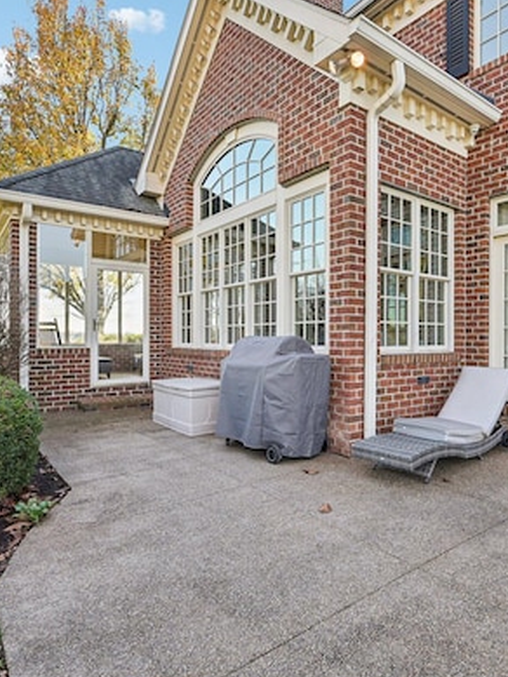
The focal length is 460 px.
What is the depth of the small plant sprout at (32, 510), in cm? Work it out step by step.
Opposite edges: (14, 507), (53, 507)
Real size ≈ 28.0 cm
Size in the image = 53 - 14 = 39 px
Distance from the camera = focal length · real size / size in the image = 460 · 28.0 / 39 = 330.3 cm
